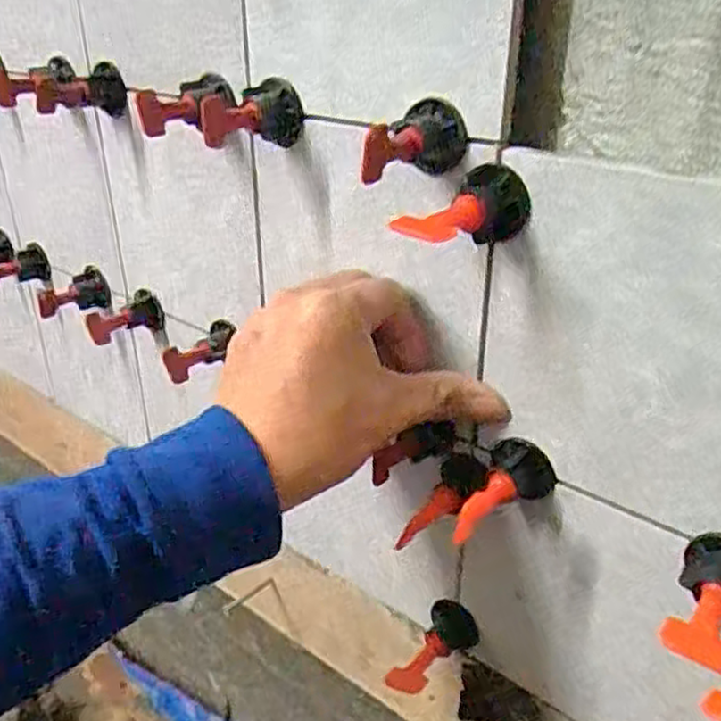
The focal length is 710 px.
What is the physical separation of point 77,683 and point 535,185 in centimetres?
81.5

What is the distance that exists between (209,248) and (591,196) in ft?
0.842

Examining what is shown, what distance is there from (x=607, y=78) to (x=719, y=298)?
0.314 ft

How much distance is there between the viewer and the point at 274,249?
0.409m

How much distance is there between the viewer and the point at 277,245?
0.408 meters

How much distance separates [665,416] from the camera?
0.959 feet

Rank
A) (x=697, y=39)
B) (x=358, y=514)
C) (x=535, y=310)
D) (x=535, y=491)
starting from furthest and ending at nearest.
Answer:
(x=358, y=514)
(x=535, y=491)
(x=535, y=310)
(x=697, y=39)

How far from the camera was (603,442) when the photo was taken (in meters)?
0.317

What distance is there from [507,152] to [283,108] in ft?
0.403

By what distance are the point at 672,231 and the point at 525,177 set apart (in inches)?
2.55

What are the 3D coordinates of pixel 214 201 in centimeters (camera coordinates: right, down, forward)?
(-8.7, -9.5, 42.5)

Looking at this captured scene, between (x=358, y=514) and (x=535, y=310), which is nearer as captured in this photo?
(x=535, y=310)

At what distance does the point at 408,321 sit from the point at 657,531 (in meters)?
0.148

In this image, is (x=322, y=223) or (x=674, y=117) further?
(x=322, y=223)

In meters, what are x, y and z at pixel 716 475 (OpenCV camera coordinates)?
(0.145, 0.047, 0.288)

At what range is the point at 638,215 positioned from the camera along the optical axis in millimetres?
268

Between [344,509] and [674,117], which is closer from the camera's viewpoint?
[674,117]

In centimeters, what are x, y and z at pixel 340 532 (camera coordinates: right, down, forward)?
(-1.3, 11.4, 47.3)

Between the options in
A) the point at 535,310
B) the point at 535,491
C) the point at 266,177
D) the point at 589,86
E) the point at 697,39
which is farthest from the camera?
the point at 266,177

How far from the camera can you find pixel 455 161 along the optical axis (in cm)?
31.2

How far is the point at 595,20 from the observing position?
272 millimetres

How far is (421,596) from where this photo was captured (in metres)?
0.442

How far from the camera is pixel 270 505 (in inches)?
11.79
